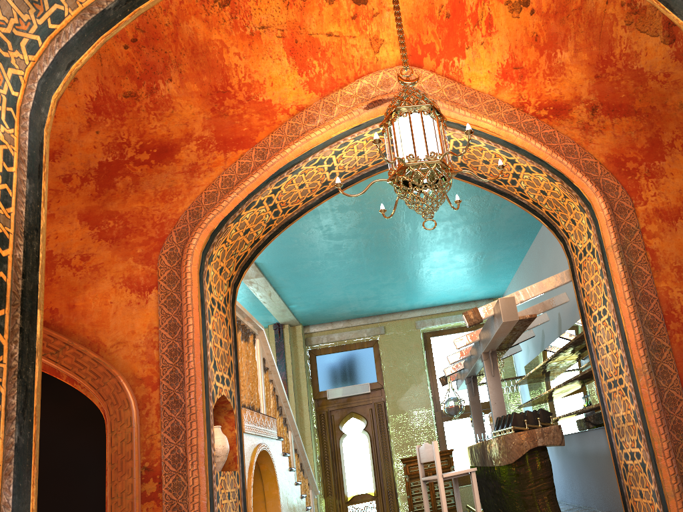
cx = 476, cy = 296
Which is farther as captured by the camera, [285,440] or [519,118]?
[285,440]

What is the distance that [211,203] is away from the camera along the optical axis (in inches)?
193

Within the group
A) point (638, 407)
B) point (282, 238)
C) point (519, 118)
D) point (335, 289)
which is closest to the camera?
point (638, 407)

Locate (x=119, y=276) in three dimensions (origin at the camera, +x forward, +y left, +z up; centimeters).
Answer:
(466, 295, 17)

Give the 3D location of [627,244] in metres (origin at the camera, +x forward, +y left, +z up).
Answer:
(5.26, -1.37, 0.49)

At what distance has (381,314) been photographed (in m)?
12.7

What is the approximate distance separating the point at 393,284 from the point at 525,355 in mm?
3080

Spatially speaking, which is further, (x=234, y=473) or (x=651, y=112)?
(x=651, y=112)

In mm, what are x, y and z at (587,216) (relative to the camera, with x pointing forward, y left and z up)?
(5572, -1060, 789)

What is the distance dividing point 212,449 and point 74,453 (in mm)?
1481

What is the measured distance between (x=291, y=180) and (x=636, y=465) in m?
4.26

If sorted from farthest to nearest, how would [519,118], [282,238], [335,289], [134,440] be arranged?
[335,289] > [282,238] > [519,118] > [134,440]

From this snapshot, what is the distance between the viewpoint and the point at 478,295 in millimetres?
12625

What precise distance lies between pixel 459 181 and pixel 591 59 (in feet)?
7.42

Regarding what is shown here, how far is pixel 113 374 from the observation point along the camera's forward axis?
4410 millimetres

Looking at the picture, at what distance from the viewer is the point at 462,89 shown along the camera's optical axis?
17.9 feet

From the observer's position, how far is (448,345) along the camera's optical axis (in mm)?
12865

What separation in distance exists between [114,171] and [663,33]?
17.3ft

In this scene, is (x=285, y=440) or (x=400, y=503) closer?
(x=285, y=440)

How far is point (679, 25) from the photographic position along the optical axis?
11.3ft

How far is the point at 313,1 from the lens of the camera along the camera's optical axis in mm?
4948

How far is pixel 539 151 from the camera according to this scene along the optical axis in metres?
5.41

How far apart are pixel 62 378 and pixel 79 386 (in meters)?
0.15
